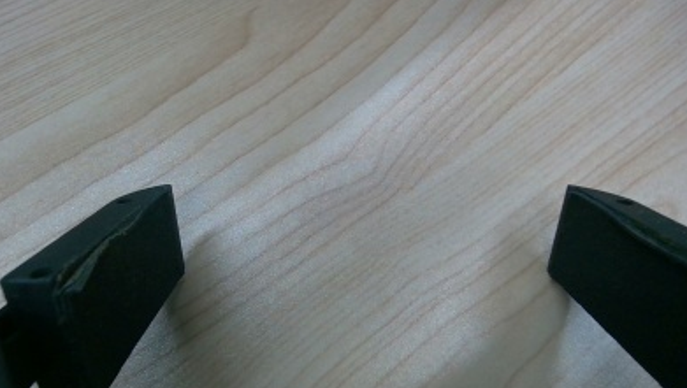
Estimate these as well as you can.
Which has the larger distance to the camera, point (614, 316) or point (224, 211)?
Farther: point (224, 211)

Estimate how far from the lens point (216, 134) is.
Maybe 4.0 in.

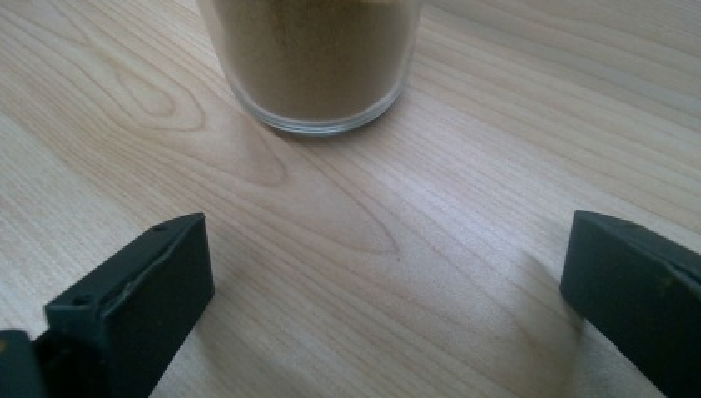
Which has the larger distance to the camera, point (102, 139) or point (172, 27)?
Farther: point (172, 27)

Estimate how far from the lens point (240, 235) is.
Maybe 3.7 in.

